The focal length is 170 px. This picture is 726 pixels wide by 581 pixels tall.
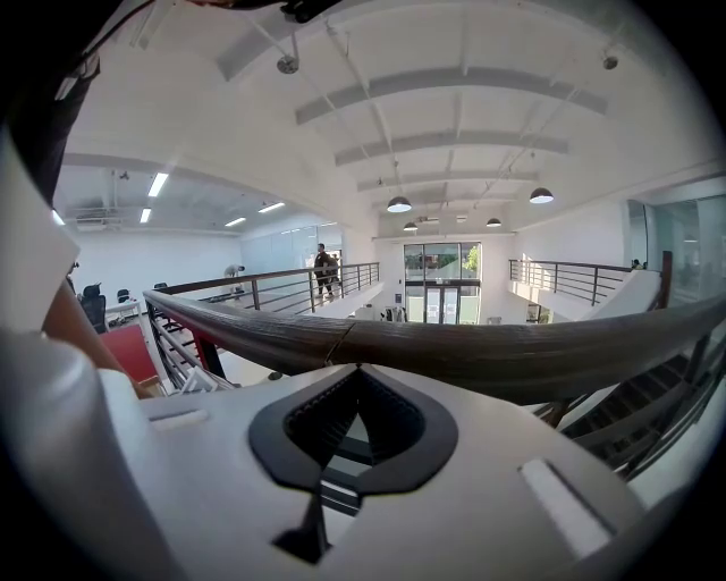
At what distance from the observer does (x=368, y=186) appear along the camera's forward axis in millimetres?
4558

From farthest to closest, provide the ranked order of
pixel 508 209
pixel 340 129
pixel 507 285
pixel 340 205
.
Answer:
pixel 507 285 → pixel 508 209 → pixel 340 205 → pixel 340 129

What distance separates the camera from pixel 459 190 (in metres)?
4.57

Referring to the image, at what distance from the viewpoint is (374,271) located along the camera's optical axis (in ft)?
22.82

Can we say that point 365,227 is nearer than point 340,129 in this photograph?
No

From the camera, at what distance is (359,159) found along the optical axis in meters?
3.24

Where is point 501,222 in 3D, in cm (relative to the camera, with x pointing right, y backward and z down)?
(520.0, -522.9, -237.2)

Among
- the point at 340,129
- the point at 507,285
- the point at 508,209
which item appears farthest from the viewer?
the point at 507,285

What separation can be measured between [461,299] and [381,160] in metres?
5.98

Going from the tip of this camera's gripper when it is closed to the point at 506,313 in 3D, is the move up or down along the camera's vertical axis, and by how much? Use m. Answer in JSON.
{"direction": "down", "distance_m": 1.100}

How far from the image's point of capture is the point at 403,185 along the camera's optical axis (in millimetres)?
4242

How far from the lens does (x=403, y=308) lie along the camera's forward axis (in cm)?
715.9

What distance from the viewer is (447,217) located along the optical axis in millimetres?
5066

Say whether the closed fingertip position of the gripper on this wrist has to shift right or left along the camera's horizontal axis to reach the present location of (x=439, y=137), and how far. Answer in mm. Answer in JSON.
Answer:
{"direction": "right", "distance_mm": 1493}

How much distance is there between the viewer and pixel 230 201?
4221 millimetres

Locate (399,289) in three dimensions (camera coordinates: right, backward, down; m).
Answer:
(1.507, -7.148, 0.178)

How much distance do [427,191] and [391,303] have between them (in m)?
4.56

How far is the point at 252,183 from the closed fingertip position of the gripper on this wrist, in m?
2.49

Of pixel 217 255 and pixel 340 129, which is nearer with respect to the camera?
pixel 340 129

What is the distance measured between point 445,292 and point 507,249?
310.3cm

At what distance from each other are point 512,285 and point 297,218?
808.9 cm

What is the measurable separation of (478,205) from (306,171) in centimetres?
605.8

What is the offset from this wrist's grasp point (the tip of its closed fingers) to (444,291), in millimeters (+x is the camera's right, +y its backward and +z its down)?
(3371, -6719, 173)

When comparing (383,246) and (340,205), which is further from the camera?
(383,246)

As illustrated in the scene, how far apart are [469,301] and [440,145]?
595.7 centimetres

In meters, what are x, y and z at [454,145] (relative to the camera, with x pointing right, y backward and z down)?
(1.752, -2.551, -2.727)

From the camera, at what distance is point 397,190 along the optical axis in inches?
189.64
